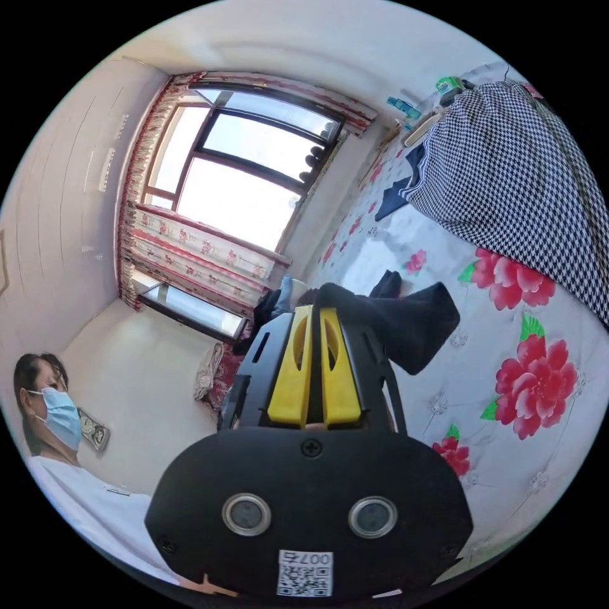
Can you see whether pixel 166,178 or pixel 169,439 is farther from the camera? Reply in plain English.

Of pixel 166,178 and pixel 169,439, the more distant from the viewpoint is pixel 166,178.

which one closer to camera, pixel 457,362 or pixel 233,203? Reply in plain English.

In the comparison between pixel 457,362 and pixel 233,203, the closer to the camera is pixel 457,362.

Report the depth value at pixel 236,187. Reply in plain English.

The distance between the lens and pixel 236,187 is 5.0 ft.

